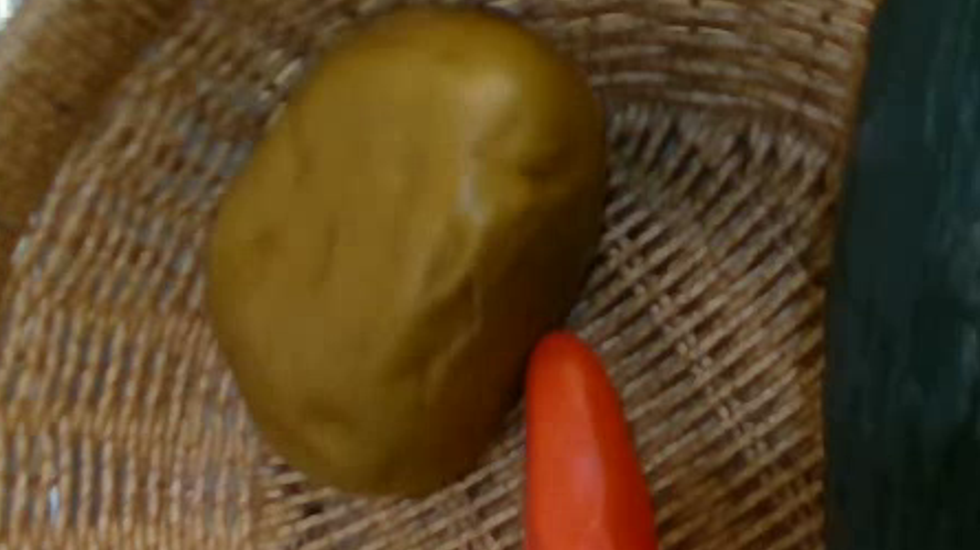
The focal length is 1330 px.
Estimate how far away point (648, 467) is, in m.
0.267
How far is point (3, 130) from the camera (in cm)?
24.0
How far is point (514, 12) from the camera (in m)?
0.255
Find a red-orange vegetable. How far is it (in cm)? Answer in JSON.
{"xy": [589, 526], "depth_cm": 24.6}
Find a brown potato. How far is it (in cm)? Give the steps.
Location: (408, 229)
Edges: (279, 450), (527, 32)
Size in the image = sqrt((527 - 279)^2 + (450 - 32)^2) = 486 px
Physical size ≈ 8.9 cm
Distance = focal length * physical size / size in the image = 1330 * 8.9 / 486 = 24.4 cm
